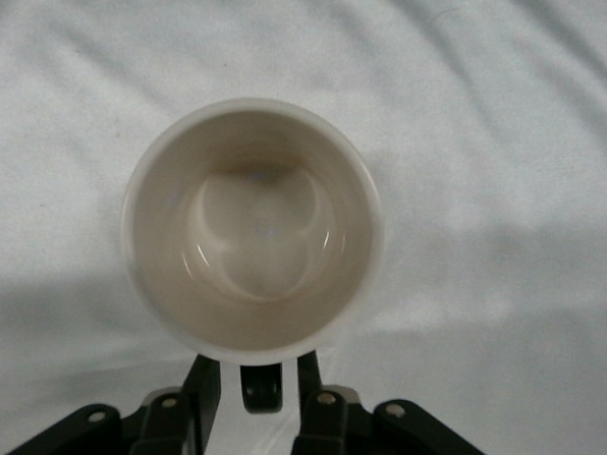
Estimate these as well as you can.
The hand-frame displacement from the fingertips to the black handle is 0.001 meters to the right, 0.003 meters down and 0.009 meters back.
